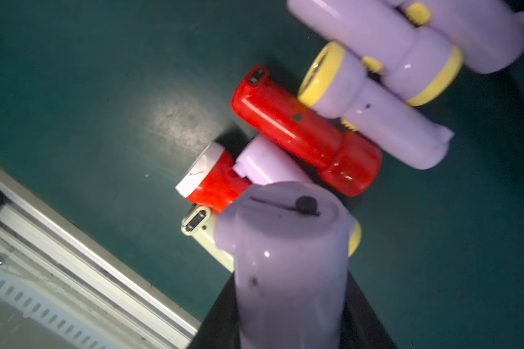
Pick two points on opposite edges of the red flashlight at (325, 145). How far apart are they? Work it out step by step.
True size ≈ 12.3 cm
Edges: (239, 84), (373, 179)
Size in pixels = √((373 − 239)² + (179 − 84)²) = 164 px
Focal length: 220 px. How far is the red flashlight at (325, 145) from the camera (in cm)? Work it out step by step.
Depth = focal length × true size / size in pixels = 220 × 12.3 / 164 = 16.5 cm
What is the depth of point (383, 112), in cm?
16.5
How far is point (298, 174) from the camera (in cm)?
18.5
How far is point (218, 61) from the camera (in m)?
0.189
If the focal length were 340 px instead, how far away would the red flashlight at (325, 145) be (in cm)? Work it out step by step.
Depth = focal length × true size / size in pixels = 340 × 12.3 / 164 = 25.5 cm
